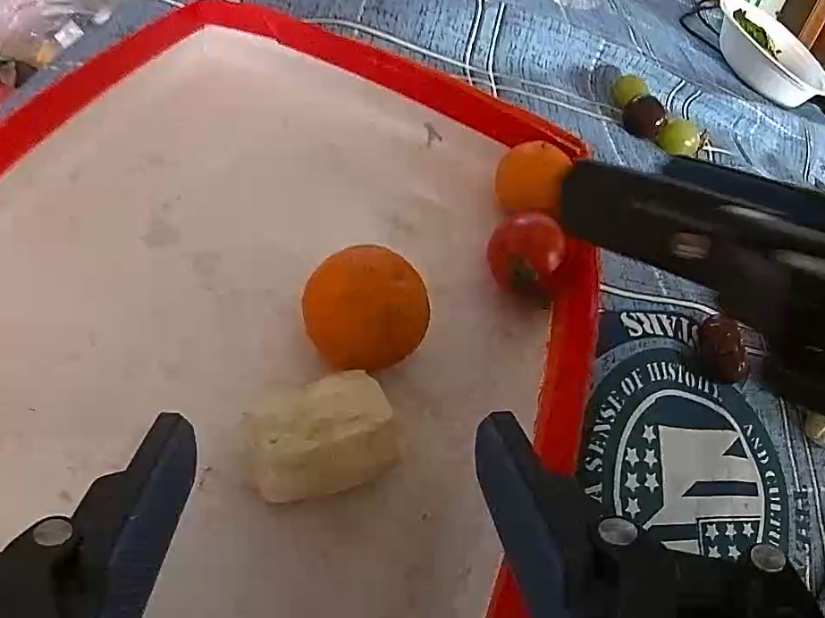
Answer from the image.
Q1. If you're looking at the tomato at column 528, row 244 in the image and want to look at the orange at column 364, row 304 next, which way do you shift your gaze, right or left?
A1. left

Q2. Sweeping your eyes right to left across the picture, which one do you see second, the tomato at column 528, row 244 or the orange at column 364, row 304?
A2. the orange

